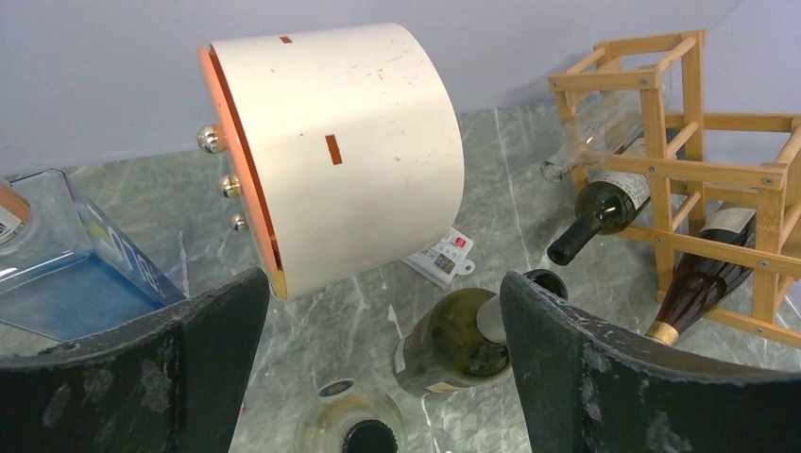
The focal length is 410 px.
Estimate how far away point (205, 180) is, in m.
0.527
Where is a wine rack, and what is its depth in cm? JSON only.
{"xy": [763, 186], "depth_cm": 39.6}
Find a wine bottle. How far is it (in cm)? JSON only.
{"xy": [451, 354], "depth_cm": 29.3}
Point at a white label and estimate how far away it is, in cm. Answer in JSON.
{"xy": [632, 181], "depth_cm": 50.5}
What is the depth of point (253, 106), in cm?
28.2
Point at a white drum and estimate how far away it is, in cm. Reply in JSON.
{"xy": [337, 129], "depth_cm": 29.8}
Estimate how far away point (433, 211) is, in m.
0.354
